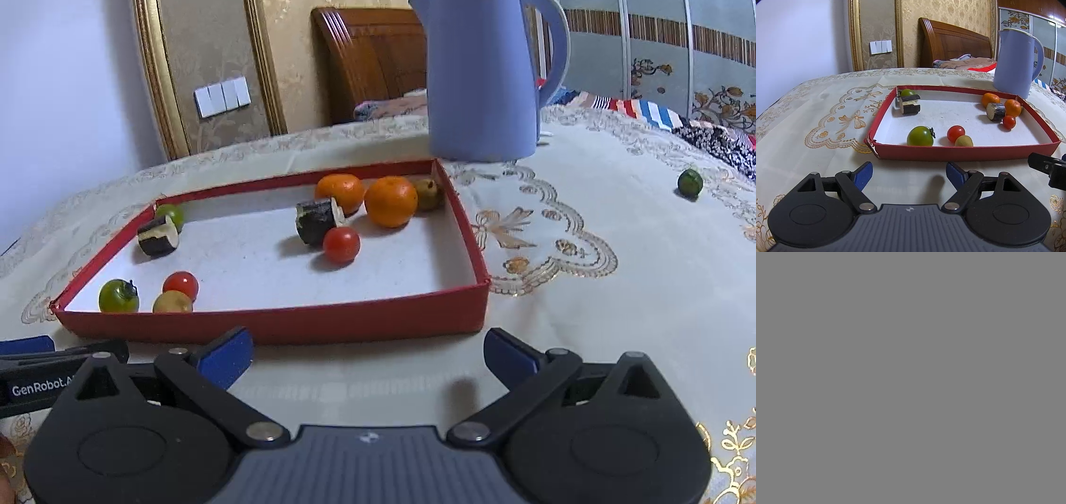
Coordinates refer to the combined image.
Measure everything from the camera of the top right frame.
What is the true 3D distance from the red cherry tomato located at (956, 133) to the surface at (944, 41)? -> Around 1.338 meters, point to point.
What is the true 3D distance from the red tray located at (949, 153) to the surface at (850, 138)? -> Around 0.157 meters, point to point.
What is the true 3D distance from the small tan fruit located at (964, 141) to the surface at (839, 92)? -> Around 0.390 meters, point to point.
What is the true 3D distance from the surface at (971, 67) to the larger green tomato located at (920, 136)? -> Around 1.179 meters, point to point.
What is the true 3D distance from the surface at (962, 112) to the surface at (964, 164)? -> Around 0.139 meters, point to point.
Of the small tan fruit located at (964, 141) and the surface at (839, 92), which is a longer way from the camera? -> The surface at (839, 92) lies farther out.
